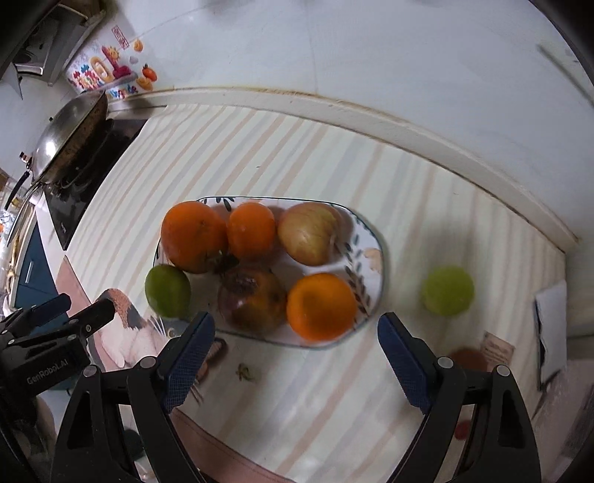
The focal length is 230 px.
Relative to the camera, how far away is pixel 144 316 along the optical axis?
0.268 meters

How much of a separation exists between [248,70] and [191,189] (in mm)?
229

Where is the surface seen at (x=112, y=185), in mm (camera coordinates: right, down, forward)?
(-409, -149, 377)

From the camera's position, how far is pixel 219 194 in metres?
0.314

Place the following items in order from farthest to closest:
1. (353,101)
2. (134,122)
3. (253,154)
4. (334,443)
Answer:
(134,122) > (253,154) > (353,101) > (334,443)

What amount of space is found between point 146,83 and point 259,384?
0.722 m

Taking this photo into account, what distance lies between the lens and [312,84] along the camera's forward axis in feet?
0.922

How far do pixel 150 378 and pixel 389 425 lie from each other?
252 millimetres

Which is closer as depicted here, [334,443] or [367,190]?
[334,443]

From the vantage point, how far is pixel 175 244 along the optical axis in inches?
8.13

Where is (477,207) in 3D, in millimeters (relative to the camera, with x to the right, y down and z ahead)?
(267, -66, 253)

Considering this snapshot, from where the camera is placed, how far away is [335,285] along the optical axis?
7.66 inches

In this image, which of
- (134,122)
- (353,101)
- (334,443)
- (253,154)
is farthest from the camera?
(134,122)

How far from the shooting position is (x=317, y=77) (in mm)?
264

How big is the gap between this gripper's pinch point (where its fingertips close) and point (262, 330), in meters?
0.084

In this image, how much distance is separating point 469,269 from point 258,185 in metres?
0.306

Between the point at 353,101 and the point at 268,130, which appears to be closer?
the point at 353,101

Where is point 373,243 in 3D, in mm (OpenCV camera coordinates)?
(82, -10, 231)

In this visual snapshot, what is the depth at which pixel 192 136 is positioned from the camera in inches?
14.65

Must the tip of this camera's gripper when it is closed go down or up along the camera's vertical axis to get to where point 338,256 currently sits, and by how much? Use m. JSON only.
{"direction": "up", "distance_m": 0.032}

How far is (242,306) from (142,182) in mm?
352

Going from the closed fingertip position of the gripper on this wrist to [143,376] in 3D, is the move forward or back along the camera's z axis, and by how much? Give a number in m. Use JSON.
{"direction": "back", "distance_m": 0.068}

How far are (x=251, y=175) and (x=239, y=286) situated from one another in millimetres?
188

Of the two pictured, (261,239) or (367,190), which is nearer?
(261,239)

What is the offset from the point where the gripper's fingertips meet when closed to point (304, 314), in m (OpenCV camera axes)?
(0.007, 0.016, 0.061)

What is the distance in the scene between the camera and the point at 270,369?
0.750ft

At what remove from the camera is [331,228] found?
20.6cm
